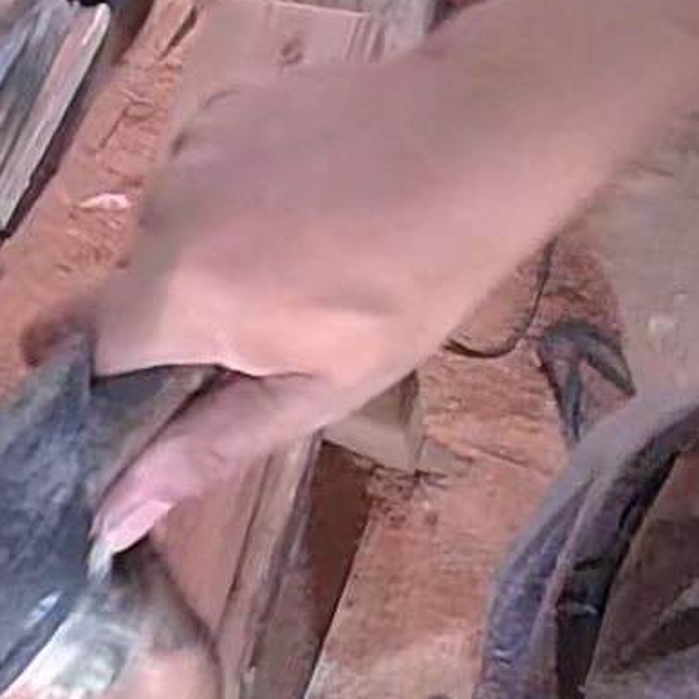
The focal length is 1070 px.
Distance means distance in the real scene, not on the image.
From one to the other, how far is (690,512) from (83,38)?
1336 mm

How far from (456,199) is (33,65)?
1.24m

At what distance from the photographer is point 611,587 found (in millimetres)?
353

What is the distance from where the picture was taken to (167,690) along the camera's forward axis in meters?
0.32

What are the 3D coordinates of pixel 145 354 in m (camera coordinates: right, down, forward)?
(-0.050, 0.001, 0.265)

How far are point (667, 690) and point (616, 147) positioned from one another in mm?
150

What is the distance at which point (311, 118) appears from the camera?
0.901 feet

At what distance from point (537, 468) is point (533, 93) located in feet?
3.60

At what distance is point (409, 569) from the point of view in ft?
4.08

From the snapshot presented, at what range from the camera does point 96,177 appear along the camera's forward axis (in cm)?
149.3

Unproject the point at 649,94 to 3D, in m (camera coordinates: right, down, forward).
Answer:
(0.083, -0.070, 0.286)

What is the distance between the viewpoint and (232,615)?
1.752ft

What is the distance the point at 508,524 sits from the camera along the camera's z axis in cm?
128.1

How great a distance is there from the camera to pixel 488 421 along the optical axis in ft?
4.46

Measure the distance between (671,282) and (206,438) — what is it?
1.28 m

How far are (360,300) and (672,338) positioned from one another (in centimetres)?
125.9

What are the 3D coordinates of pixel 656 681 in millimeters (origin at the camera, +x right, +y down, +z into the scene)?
(86, 92, 307)

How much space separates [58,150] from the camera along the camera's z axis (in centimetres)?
146.0
